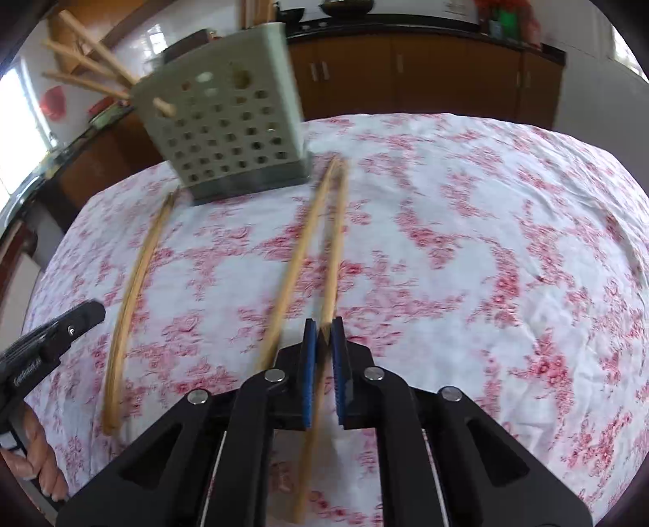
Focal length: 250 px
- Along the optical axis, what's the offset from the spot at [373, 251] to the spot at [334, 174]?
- Behind the spot at [373, 251], at a greater camera distance, sits the spot at [334, 174], by 5.5 cm.
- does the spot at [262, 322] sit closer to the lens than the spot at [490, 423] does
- no
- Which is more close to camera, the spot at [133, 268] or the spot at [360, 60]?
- Of the spot at [133, 268] and the spot at [360, 60], nearest the camera position is the spot at [133, 268].
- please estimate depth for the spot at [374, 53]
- The spot at [374, 53] has a depth from the camera of 86.6 cm.
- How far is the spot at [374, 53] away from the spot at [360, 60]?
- The distance separating the spot at [374, 53] and the spot at [360, 60] is roughly 7.8 cm.
